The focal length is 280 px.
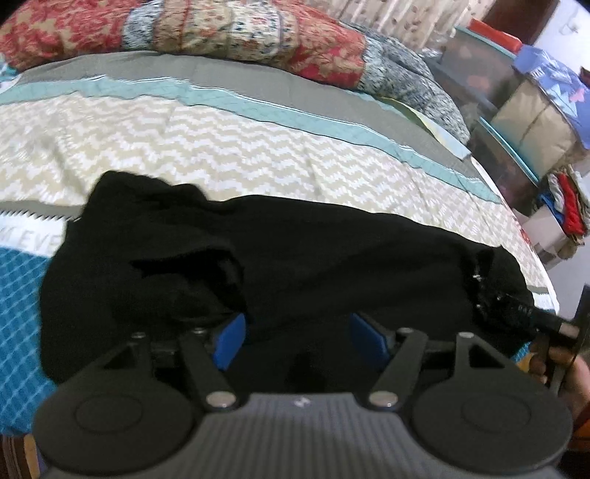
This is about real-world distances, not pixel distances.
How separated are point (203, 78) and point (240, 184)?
0.325 metres

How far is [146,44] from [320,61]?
450mm

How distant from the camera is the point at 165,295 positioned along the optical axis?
152 millimetres

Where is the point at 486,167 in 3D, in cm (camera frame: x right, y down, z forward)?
(72.3, -33.8, 86.3)

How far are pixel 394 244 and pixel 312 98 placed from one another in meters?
0.445

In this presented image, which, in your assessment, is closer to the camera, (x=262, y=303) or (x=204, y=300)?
(x=204, y=300)

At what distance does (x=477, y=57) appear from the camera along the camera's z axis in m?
0.871

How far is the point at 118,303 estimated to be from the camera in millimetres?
136

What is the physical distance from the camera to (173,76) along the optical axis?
16.16 inches

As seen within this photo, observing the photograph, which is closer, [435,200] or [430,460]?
[430,460]

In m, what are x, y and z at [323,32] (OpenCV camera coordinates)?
(0.057, -0.594, 0.561)

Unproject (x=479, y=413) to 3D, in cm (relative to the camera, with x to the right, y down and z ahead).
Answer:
(4.2, 3.8, 4.6)

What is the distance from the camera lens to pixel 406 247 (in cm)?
30.6

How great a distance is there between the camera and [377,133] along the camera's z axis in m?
0.556

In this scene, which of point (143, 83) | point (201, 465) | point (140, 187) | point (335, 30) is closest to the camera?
point (201, 465)

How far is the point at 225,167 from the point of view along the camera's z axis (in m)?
0.318

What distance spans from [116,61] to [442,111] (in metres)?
0.988

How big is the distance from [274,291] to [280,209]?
0.096 metres

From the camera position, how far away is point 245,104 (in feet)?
1.449

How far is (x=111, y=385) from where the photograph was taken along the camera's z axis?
5.5 centimetres

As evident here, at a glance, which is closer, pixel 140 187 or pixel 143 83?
pixel 140 187

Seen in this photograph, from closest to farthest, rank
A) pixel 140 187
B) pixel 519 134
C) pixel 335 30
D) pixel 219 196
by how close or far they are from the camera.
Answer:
pixel 140 187, pixel 219 196, pixel 335 30, pixel 519 134

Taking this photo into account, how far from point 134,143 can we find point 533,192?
1137 millimetres
